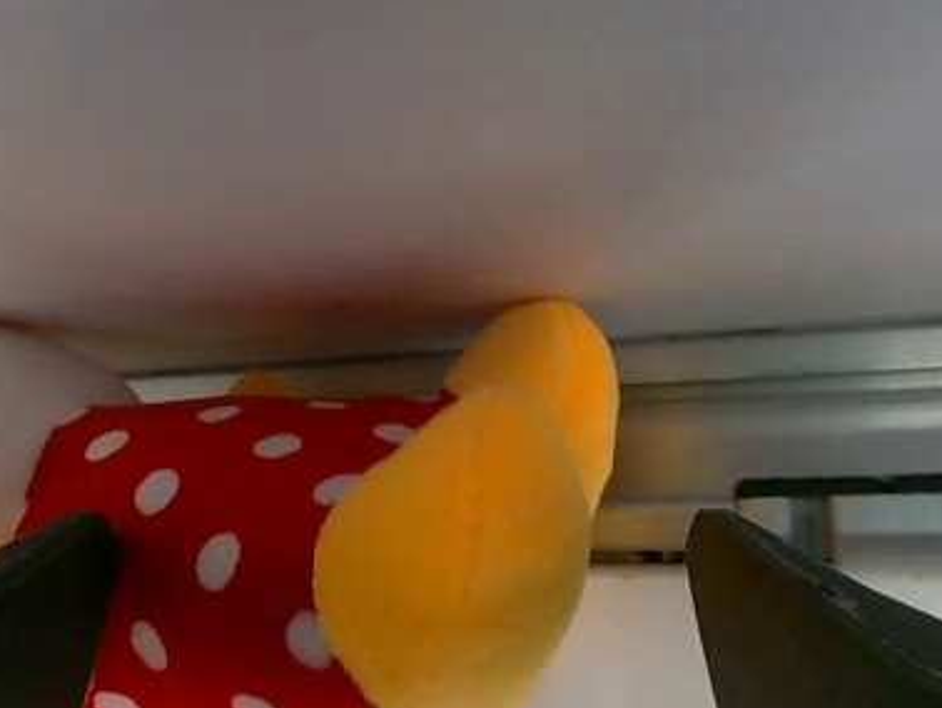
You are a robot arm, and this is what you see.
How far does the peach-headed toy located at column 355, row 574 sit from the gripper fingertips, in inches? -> My estimate: 0.8 in.
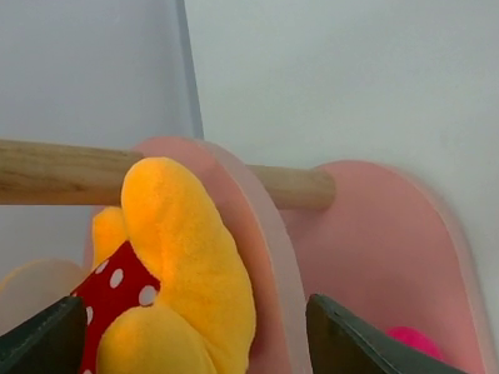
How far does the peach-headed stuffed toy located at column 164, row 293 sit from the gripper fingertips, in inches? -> My estimate: 0.9 in.
